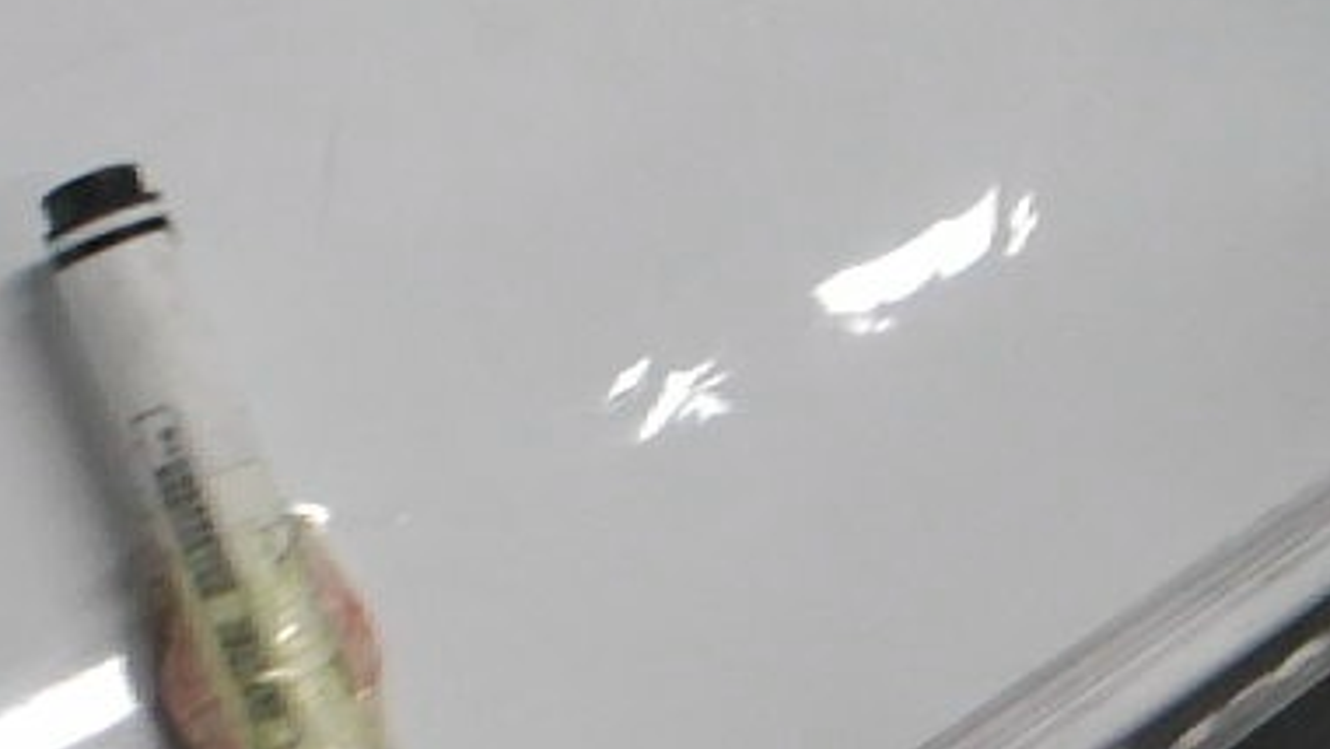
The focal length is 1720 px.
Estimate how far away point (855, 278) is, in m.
0.29
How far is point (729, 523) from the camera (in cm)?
27.9
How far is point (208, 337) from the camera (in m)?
0.22
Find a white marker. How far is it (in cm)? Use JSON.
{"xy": [236, 540], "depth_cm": 21.8}
